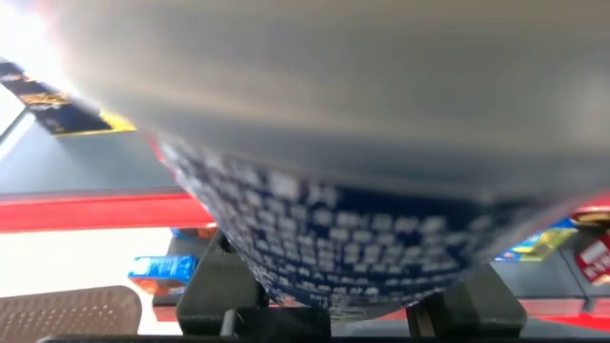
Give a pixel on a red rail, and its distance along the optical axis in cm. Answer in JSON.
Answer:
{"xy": [86, 211], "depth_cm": 34.7}

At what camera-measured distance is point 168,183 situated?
1.131 ft

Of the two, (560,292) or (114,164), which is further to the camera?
(560,292)

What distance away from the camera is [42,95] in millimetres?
355

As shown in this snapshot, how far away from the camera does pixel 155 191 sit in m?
0.342

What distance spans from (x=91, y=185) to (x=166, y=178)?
0.286 feet

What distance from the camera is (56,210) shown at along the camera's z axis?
1.141 feet

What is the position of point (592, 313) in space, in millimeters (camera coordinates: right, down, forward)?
(605, 293, 650)

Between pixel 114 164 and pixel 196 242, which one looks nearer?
pixel 114 164

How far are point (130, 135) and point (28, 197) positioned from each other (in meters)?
0.127

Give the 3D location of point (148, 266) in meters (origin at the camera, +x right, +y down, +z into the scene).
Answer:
(-0.310, 0.182, 0.615)

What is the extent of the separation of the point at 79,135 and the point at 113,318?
23.7 cm

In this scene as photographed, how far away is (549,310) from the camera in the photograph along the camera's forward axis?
2.082 ft

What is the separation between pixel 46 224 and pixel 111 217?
0.261ft

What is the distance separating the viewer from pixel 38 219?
0.352 meters

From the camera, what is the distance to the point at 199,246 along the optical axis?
2.362ft

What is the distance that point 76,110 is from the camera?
1.215 feet
